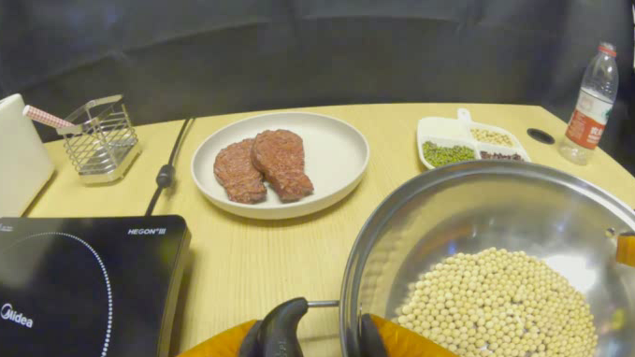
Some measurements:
Determine whether the plate at (336, 158) is located at a distance greater than 90 cm from the camera. Yes or no?
No
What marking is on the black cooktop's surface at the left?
A dotted white curve and white lettering
Measure the straight-line distance from pixel (73, 198) to the plate at (336, 158). Use cm. Roughly is fine. Tell me briefly.
Approximately 40 cm.
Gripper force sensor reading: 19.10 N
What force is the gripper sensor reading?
19.10 N
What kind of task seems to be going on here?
Preparing or cooking food
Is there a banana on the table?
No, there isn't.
